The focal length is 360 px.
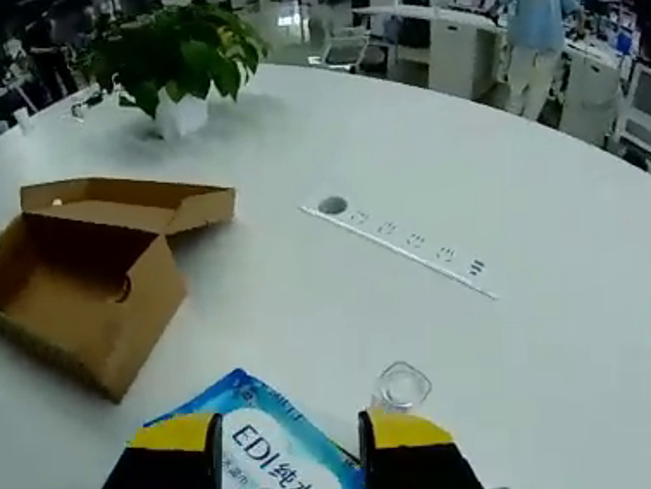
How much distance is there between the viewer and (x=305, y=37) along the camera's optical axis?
502.0cm

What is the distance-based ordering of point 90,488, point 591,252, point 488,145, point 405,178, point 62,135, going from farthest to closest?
point 62,135 > point 488,145 > point 405,178 > point 591,252 > point 90,488

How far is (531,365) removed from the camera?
0.307m

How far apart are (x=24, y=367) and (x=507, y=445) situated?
0.522 m

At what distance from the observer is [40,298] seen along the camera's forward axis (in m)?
0.385

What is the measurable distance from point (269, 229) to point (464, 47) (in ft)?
9.284

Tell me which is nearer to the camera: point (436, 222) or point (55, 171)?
point (436, 222)

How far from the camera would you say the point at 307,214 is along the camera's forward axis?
497 millimetres

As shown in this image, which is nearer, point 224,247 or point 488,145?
point 224,247

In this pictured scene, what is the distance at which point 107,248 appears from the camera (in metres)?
0.381

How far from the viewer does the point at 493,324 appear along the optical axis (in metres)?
0.348

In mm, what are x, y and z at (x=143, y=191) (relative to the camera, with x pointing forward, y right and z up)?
(507, -278, 83)

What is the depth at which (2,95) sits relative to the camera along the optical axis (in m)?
3.052

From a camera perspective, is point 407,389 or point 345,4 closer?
point 407,389

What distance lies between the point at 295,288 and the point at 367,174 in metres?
0.252

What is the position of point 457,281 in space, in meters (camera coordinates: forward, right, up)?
(0.397, 0.152, -0.041)

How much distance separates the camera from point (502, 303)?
36.7cm

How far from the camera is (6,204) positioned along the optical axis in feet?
1.995

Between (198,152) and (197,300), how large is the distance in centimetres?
38.3

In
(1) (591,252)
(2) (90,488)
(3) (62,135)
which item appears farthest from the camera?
(3) (62,135)

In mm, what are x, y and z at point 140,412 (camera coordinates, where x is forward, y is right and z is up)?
(283, -171, -158)

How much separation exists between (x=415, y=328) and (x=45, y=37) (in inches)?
227.71

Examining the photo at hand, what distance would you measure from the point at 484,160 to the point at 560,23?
208.9cm
